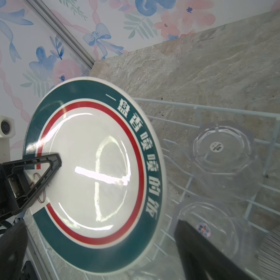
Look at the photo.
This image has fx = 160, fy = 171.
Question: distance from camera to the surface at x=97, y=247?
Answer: I'd estimate 16.9 centimeters.

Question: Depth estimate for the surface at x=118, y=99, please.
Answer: That's 14.6 centimeters.

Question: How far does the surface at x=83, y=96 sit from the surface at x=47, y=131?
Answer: Roughly 7.6 centimeters in a straight line.

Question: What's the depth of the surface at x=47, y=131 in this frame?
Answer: Roughly 19.1 centimeters.

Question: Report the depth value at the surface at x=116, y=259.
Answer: I'd estimate 15.7 centimeters.

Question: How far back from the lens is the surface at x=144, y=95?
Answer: Around 46.4 centimeters.

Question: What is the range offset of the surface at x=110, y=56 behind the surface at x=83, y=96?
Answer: The gap is 48.9 centimeters.

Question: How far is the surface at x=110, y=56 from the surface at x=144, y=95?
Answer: Roughly 31.5 centimeters.

